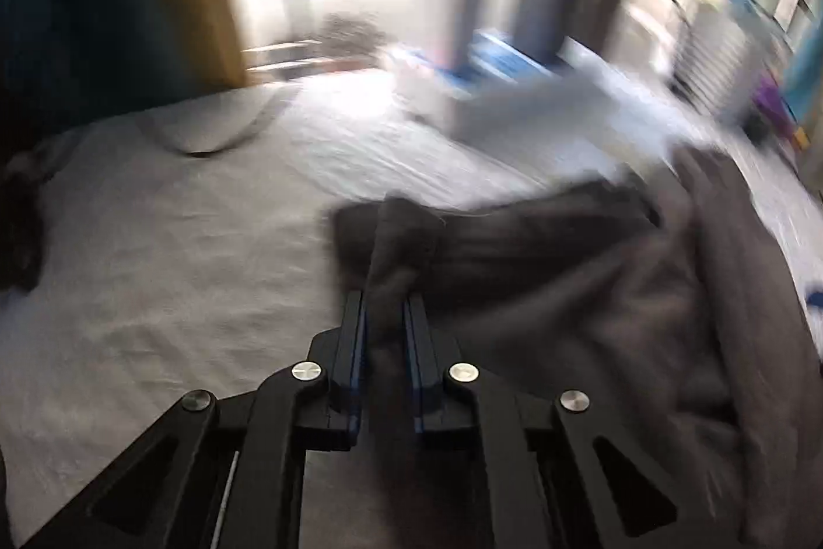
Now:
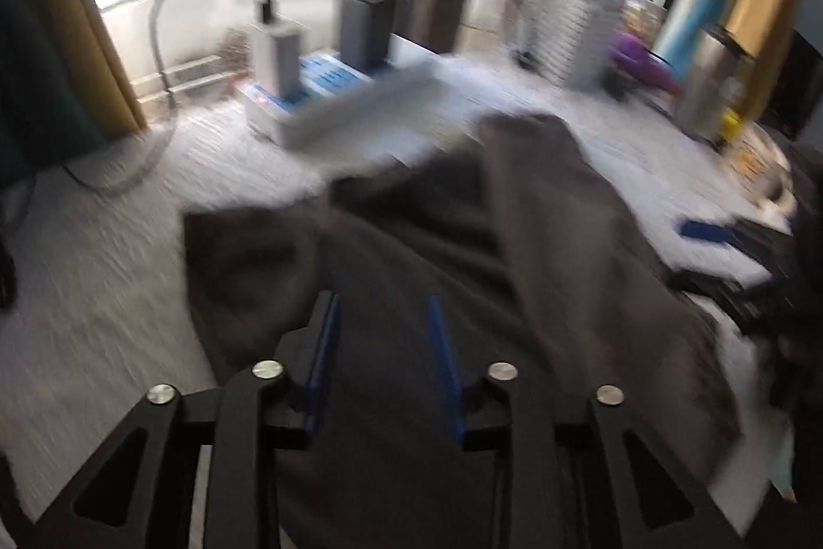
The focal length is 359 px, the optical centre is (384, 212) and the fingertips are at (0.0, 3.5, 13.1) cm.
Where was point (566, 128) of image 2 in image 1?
[740, 173]
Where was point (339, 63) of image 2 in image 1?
[509, 48]
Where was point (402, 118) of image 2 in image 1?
[578, 127]
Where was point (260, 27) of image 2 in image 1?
out of view
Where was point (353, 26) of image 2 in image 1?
[536, 6]
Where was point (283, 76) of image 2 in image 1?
[461, 42]
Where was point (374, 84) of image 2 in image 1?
[554, 79]
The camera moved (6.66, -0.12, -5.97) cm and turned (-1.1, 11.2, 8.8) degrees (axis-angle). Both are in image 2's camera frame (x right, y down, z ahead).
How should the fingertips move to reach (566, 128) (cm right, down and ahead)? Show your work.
Same point in image 1: (740, 173)
Lens distortion: too large to triangulate
Depth: about 29.1 cm
Right of the camera: about 16.7 cm
Down from the camera: about -7.7 cm
Offset = (right, down, depth) - fingertips = (16.7, -7.7, 29.1) - (0.0, 3.5, 13.1) = (16.7, -11.2, 16.0) cm
Between the fingers? no
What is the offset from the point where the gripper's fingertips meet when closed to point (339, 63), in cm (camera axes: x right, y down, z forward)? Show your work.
Same point in image 1: (509, 48)
Lens distortion: too large to triangulate
Depth: about 30.2 cm
Right of the camera: about -4.0 cm
Down from the camera: about -13.5 cm
Offset = (right, down, depth) - fingertips = (-4.0, -13.5, 30.2) - (0.0, 3.5, 13.1) = (-4.0, -17.0, 17.1) cm
Between the fingers? no
